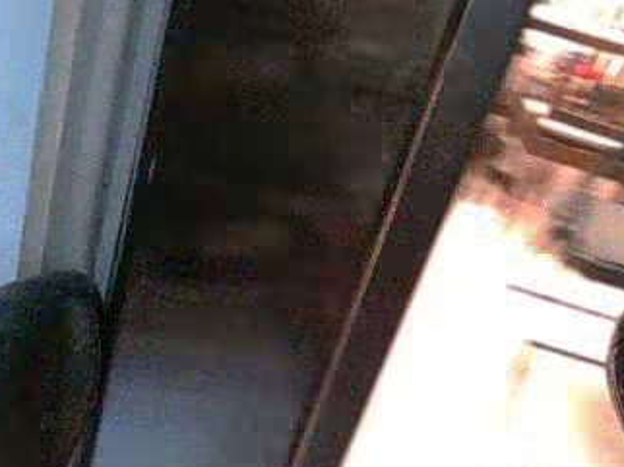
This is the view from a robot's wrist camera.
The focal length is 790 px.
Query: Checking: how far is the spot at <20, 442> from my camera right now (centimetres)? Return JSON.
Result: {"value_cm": 7.1}
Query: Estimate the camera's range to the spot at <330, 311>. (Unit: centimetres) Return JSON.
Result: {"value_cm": 9.5}
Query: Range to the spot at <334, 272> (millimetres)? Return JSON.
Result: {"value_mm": 92}
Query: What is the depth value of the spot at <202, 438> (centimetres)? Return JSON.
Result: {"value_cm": 10.2}
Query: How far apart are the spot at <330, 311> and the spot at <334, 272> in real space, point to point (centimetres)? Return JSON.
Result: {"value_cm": 0.5}
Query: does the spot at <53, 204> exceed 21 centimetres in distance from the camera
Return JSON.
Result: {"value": false}
